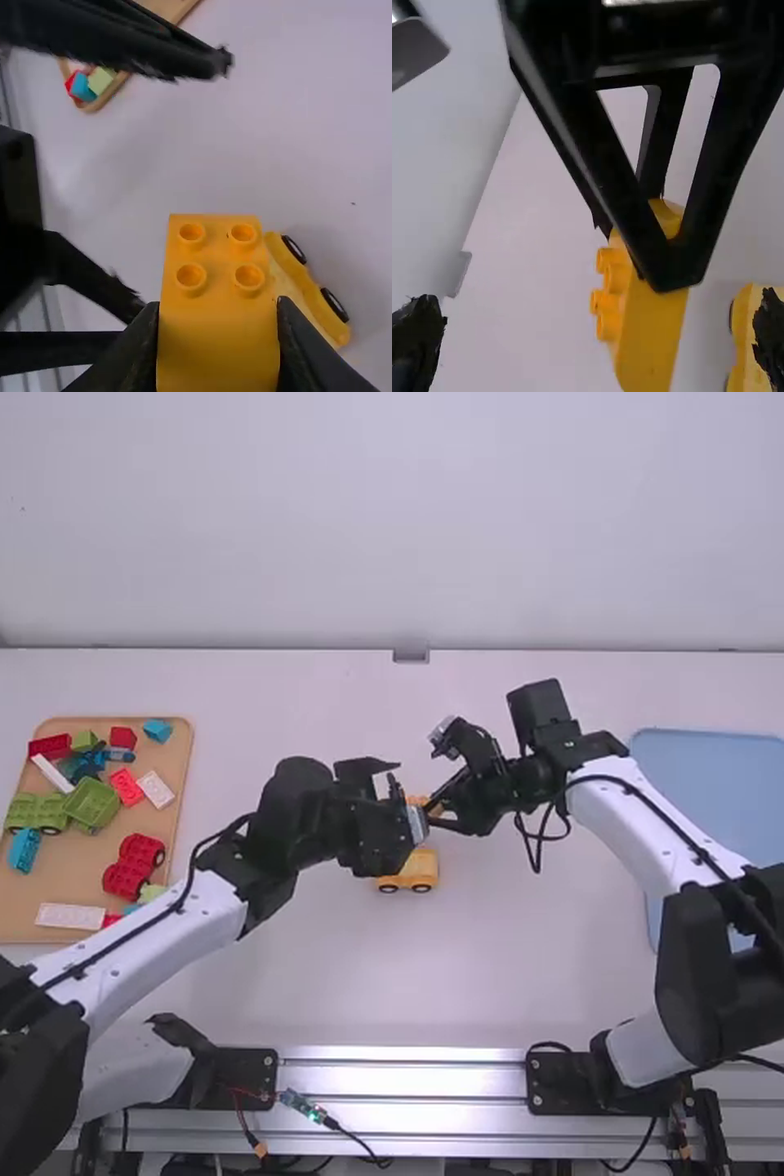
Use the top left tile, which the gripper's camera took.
Measured at the fingertips, my distance to the yellow block at pixel [215, 327] is 13 mm.
